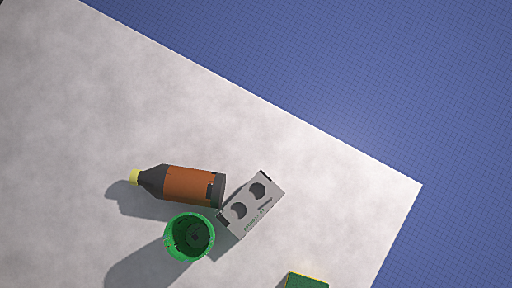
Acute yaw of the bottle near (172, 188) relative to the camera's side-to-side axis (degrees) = 10°
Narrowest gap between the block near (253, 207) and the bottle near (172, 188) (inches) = 0.2 inches
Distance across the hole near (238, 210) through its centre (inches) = 1.2 inches
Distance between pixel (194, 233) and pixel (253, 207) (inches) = 5.0 inches
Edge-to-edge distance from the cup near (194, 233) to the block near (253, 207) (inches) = 0.5 inches
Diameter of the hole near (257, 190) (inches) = 1.2 inches
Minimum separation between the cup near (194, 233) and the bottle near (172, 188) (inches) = 0.7 inches
